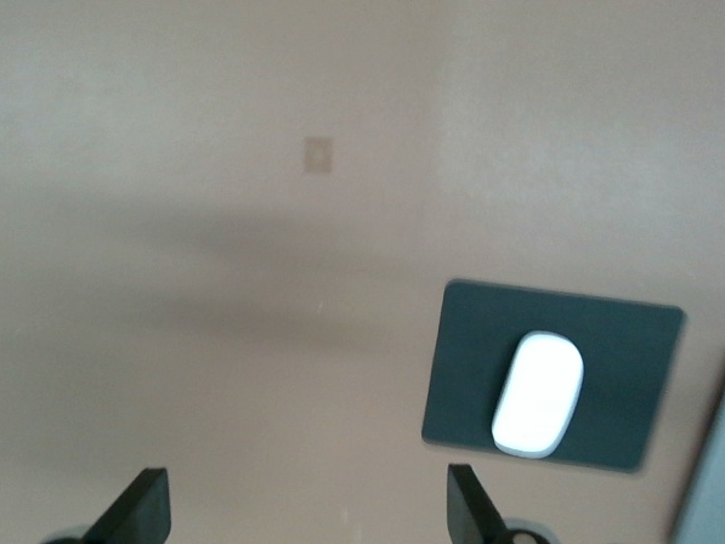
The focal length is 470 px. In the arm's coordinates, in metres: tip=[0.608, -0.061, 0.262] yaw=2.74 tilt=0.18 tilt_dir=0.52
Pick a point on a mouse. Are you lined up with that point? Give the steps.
Mouse: at (539, 395)
Where the gripper would land: (360, 297)
Error right in the picture ≈ 0.157 m
Error up in the picture ≈ -0.082 m
Picture right, in the arm's axes = (cos(yaw), sin(yaw)) = (cos(2.74), sin(2.74)) = (-0.920, 0.391)
Picture up, in the arm's axes = (-sin(yaw), cos(yaw)) = (-0.391, -0.920)
Move = error right × picture right + error up × picture up = 0.157 × (-0.920, 0.391) + (-0.082) × (-0.391, -0.920) = (-0.112, 0.137) m
Target = tip + move = (0.608, -0.061) + (-0.112, 0.137) = (0.496, 0.076) m
Distance to move = √((-0.112)² + 0.137²) = 0.177 m
Lined up (within 0.02 m)? 0.177 ≥ 0.02, so no
